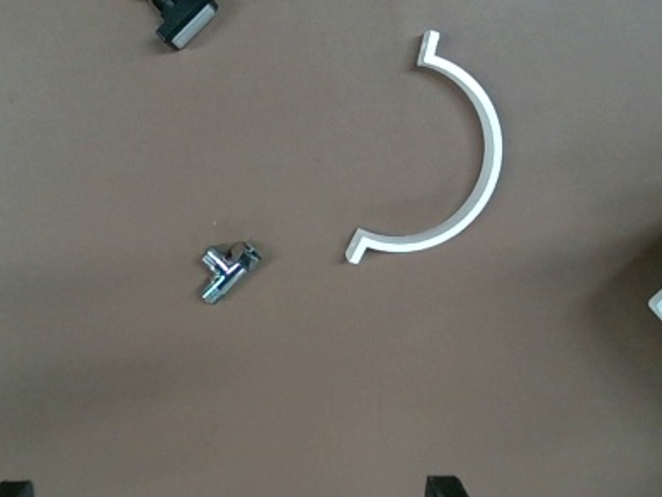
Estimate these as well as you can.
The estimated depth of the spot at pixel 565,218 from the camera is 0.58 m.
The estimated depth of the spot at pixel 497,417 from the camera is 0.61 m.
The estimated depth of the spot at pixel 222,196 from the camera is 0.54 m.
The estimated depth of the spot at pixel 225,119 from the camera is 0.53 m.
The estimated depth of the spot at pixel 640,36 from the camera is 0.55 m.
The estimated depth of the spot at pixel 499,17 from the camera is 0.54 m.
